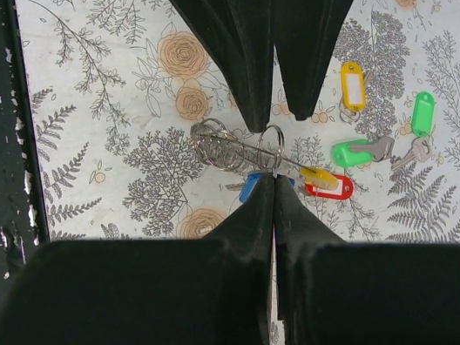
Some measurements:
Taking the green-tagged key at (423, 111) as reference, the yellow tag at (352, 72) appears on the left side in the photo.
For the green-tagged key at (423, 111) to get to the red-tagged key at (341, 192), it must be dragged across the image to the left.
The way the red-tagged key at (341, 192) must go, vertically in the frame, to land at the yellow tag is up.
